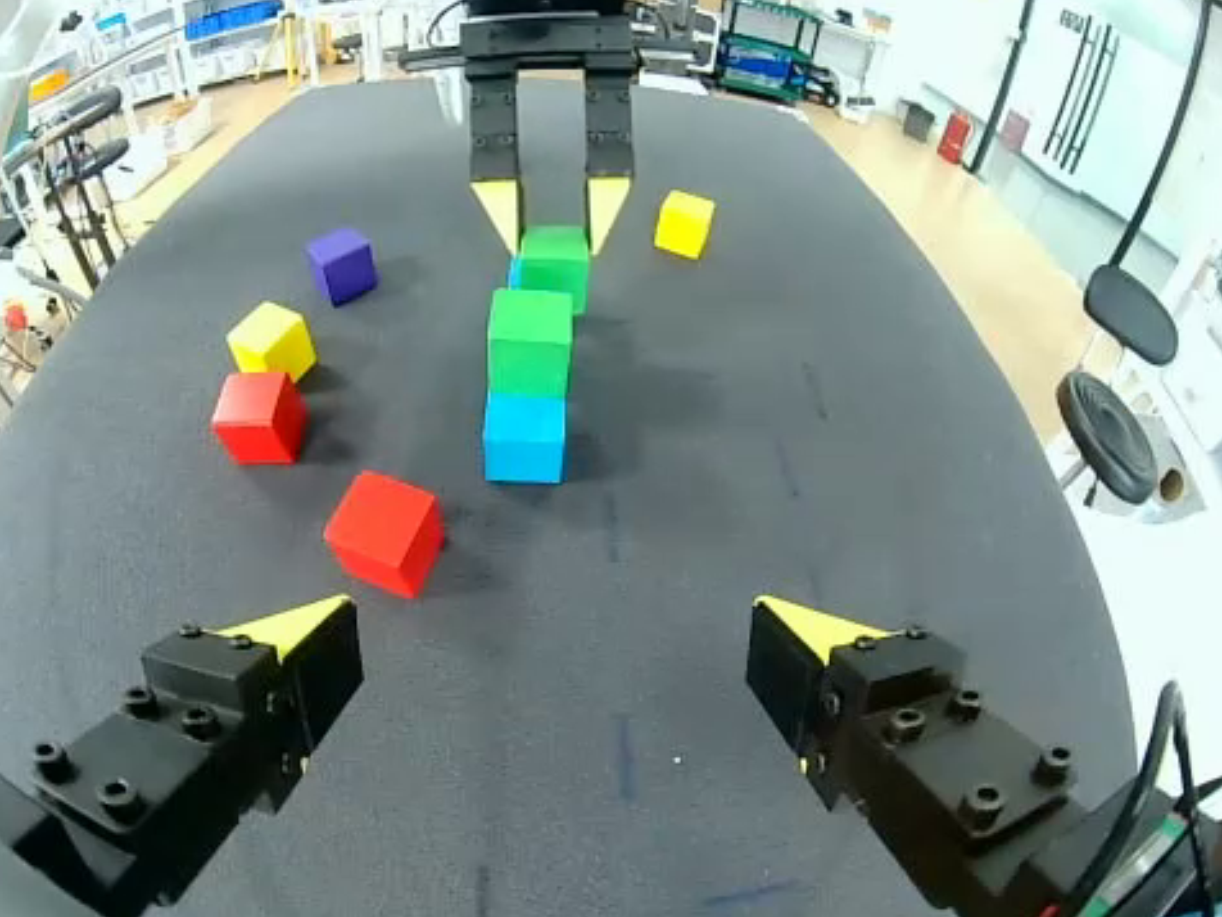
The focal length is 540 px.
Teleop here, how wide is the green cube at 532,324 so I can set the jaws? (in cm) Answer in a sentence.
The span of the green cube at 532,324 from edge to edge is 3.0 cm.
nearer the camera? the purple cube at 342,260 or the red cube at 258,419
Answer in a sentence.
Between the purple cube at 342,260 and the red cube at 258,419, the one that comes first in depth is the red cube.
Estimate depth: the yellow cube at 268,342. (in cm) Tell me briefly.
The yellow cube at 268,342 sits 21.8 cm from the camera.
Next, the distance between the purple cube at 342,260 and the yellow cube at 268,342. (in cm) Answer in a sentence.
The purple cube at 342,260 and the yellow cube at 268,342 sit about 7.3 cm from each other.
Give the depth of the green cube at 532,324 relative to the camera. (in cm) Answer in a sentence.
Judging by eye, the green cube at 532,324 is 19.2 cm from the camera.
